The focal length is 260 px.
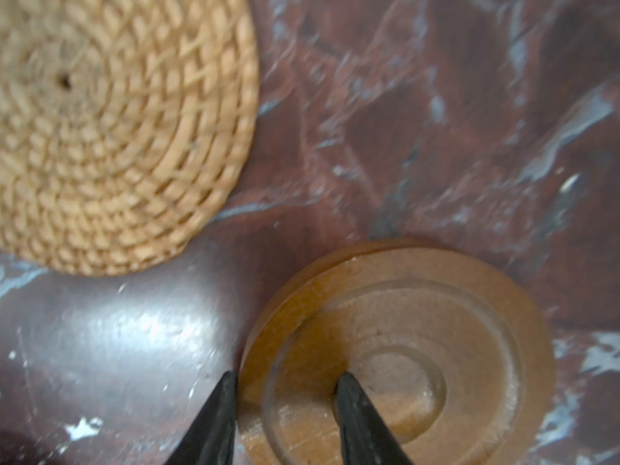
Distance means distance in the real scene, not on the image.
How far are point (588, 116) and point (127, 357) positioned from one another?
0.556 ft

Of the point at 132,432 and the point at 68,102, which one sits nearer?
the point at 68,102

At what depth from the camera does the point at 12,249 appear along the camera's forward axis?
72 millimetres

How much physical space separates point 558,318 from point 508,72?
3.29 inches

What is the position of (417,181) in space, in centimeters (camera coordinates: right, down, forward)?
(3.3, -1.5, 8.8)

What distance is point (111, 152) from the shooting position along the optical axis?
6.9 centimetres

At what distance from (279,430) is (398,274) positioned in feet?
0.218

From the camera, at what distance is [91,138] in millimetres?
69

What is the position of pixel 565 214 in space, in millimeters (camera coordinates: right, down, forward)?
(84, -6, 96)

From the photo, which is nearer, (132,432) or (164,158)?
(164,158)

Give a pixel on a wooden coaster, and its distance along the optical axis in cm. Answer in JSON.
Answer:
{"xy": [445, 322], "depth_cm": 8.9}

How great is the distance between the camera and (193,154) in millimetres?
72

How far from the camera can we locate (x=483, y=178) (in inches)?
3.54

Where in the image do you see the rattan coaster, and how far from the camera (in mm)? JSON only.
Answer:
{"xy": [83, 133], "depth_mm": 68}

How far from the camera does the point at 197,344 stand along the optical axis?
0.092 meters

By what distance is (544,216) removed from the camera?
0.314 ft

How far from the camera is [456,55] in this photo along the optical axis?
0.080 meters
